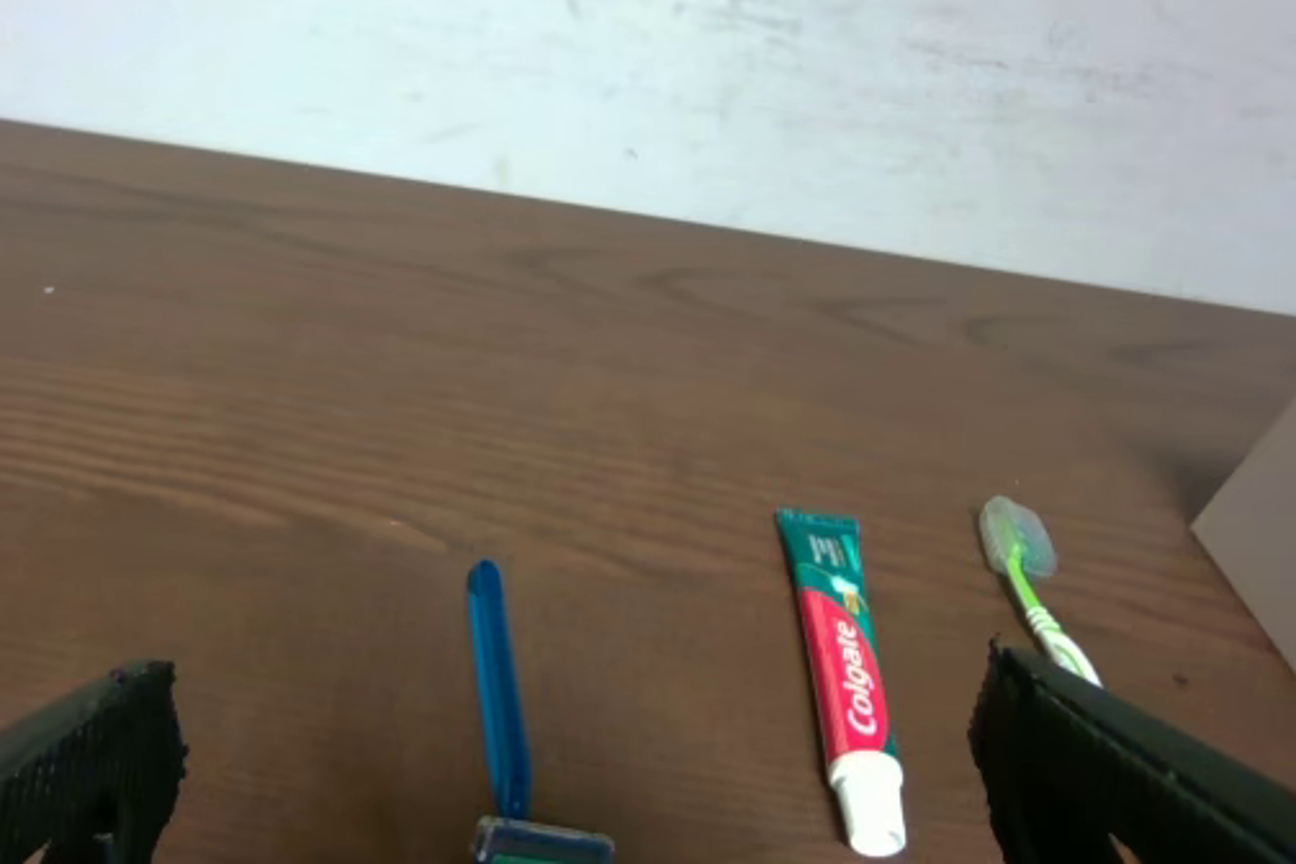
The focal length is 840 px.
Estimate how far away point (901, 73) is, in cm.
53.0
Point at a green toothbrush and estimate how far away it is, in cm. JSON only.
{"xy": [1022, 554], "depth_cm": 34.7}
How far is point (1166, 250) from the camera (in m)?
0.592
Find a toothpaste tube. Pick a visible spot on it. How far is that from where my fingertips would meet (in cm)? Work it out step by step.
Where the fingertips would meet: at (553, 699), depth ≈ 9.5 cm
Toothpaste tube: at (821, 538), depth ≈ 33.8 cm
Forward = object depth − fingertip depth = 33.8 − 9.5 = 24.3 cm
Right of the fingertips ≈ 10.6 cm
Down from the fingertips ≈ 2.1 cm
Distance = √(forward² + right² + down²) = √(24.3² + 10.6² + 2.1²) = 26.6 cm
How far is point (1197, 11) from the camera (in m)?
0.499
